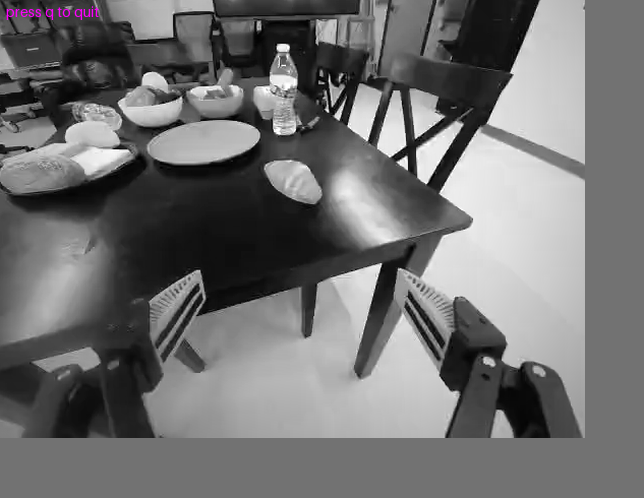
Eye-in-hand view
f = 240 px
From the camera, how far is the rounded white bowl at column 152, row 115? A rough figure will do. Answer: 67 cm.
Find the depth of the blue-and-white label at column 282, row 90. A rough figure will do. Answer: 58 cm.
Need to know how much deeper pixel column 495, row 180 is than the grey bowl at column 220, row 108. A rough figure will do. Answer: 110 cm.
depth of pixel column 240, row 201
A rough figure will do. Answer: 42 cm.
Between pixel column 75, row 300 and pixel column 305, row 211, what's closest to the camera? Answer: Pixel column 75, row 300.
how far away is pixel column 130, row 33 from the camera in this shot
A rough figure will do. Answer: 243 cm.
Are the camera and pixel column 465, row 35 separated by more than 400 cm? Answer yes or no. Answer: No.
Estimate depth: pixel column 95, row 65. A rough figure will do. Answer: 240 cm.
